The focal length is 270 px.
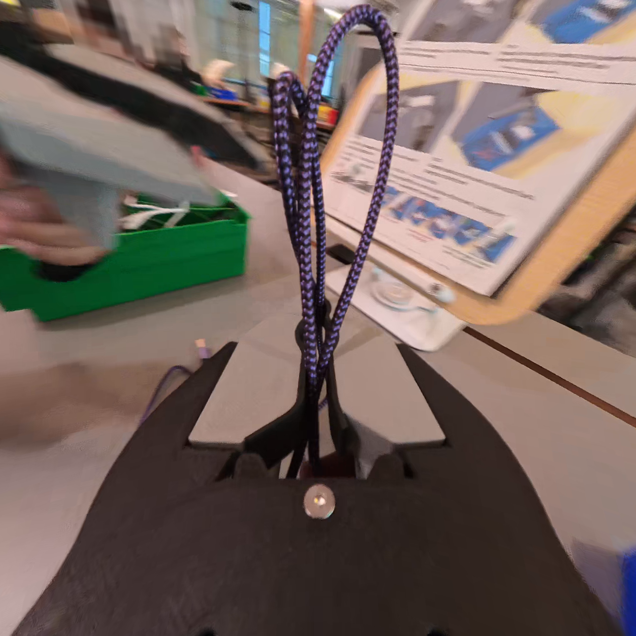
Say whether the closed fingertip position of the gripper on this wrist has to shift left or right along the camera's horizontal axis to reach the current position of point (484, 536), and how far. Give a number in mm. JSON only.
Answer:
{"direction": "right", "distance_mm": 29}

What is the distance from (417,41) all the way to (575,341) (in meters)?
0.50

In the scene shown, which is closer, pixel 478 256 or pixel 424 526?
pixel 424 526

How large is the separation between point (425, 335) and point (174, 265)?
0.37 metres

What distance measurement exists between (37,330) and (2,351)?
3.6 cm

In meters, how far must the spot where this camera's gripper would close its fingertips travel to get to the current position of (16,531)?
0.27

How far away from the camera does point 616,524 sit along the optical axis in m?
0.24

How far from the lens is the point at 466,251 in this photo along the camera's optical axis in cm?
27.8

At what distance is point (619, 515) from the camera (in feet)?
0.81

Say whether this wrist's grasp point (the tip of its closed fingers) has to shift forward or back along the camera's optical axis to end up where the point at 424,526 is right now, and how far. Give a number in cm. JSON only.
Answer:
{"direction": "back", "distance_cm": 10.6}

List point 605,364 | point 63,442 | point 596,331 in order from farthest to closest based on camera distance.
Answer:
point 596,331, point 605,364, point 63,442

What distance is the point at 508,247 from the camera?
0.26 metres

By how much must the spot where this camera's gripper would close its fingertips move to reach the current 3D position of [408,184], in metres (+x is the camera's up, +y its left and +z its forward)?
(0.146, -0.110, 0.169)

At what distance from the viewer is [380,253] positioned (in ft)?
1.04

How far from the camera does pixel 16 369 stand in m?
0.27

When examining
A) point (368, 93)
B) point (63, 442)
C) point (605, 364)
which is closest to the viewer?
point (63, 442)

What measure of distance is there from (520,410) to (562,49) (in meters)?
0.37

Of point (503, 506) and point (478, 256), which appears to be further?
point (478, 256)

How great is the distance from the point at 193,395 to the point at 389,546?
5.8 cm

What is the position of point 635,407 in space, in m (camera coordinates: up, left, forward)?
(-0.118, -0.419, 0.352)

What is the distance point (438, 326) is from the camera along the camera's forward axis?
41.9 centimetres

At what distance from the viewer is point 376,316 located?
1.367ft

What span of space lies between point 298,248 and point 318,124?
9.624 feet

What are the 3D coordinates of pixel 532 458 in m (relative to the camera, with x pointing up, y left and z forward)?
(-0.147, -0.224, 0.278)

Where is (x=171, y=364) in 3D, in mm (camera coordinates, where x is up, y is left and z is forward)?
(-53, 167, 304)

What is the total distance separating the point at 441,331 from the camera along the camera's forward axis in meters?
0.41
